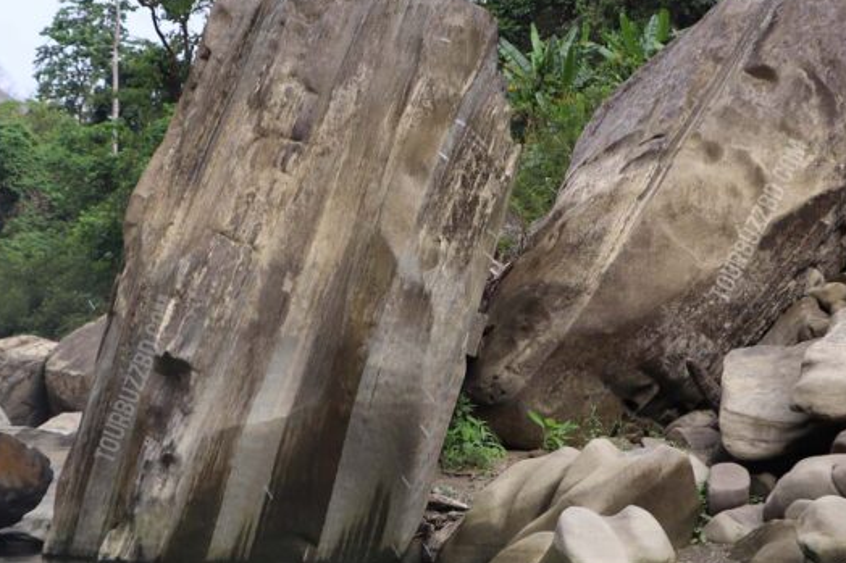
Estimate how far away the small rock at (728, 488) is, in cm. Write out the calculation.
Endpoints: (723, 462), (723, 511)
Physical size: about 33.0 cm
Apparent size = 511 - 462 = 49 px
Focal length: about 1750 px
Depth = focal length * physical size / apparent size = 1750 * 33.0 / 49 = 1178.6 cm
